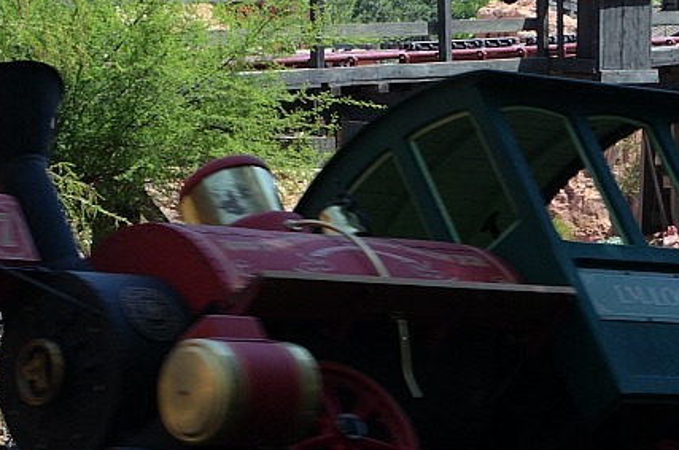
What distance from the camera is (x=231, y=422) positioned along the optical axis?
13.7ft

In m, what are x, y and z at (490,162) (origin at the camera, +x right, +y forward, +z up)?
(0.52, 5.64, 0.21)

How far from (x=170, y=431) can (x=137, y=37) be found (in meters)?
9.18

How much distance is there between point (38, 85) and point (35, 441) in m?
1.15

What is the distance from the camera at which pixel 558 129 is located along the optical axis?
5.71m

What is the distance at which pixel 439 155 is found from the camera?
5.76 meters

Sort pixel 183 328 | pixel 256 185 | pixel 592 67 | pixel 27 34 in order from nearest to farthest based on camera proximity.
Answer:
pixel 183 328
pixel 256 185
pixel 27 34
pixel 592 67

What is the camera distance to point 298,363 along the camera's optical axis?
14.1ft

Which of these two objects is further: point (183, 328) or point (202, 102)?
point (202, 102)

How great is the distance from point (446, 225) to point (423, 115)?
39 cm

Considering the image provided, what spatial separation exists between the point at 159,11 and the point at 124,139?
1091mm

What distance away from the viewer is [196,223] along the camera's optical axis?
228 inches

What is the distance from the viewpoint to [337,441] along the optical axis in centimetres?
476

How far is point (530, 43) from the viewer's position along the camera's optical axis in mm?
24678

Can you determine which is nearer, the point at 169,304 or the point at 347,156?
the point at 169,304

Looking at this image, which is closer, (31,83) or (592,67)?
(31,83)

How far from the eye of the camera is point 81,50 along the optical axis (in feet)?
42.7

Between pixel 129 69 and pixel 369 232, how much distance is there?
7295 mm

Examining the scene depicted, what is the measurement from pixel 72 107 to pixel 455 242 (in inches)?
311

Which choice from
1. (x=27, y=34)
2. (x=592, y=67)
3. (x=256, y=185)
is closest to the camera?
(x=256, y=185)

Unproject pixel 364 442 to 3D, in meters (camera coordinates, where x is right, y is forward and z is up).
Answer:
(0.07, 4.83, -0.63)

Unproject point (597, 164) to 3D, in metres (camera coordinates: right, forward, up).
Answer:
(0.87, 5.57, 0.20)

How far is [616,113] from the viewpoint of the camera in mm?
5721
